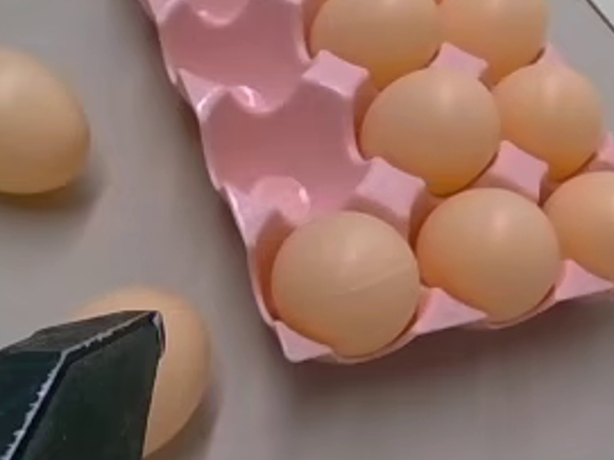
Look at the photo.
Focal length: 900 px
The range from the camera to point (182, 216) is 28.4 cm.
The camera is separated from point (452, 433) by 24.1 cm.
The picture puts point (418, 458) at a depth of 23.5 cm.
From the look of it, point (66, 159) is 26.6 cm from the camera.
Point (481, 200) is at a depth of 24.9 cm.
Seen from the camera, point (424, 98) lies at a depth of 26.8 cm.
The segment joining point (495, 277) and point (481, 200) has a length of 2.3 cm.
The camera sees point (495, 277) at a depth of 24.1 cm.
